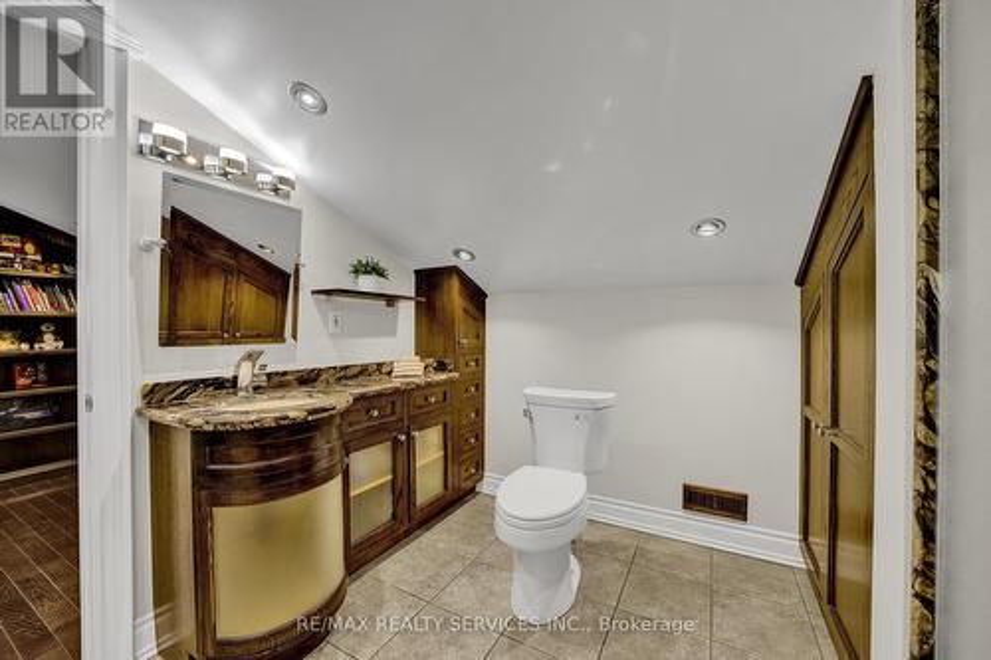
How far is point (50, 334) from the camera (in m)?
2.996
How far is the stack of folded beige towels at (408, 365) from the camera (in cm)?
240.8
